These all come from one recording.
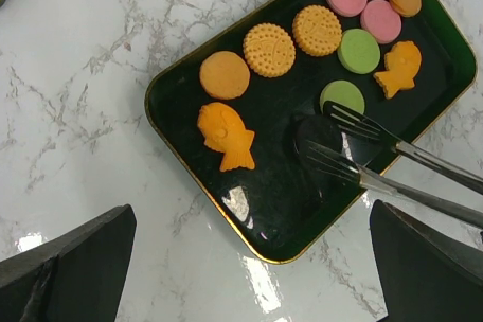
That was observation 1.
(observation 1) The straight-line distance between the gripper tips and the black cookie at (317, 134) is 24 centimetres.
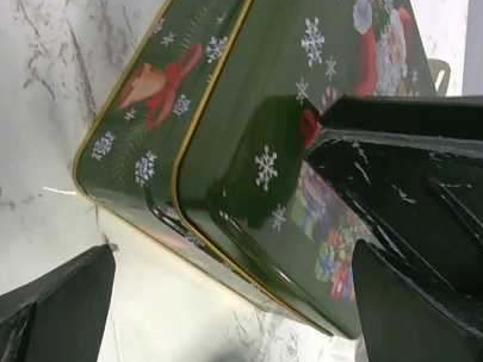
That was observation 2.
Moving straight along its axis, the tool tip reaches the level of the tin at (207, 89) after 4 centimetres.
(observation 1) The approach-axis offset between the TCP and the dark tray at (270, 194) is 12 centimetres.
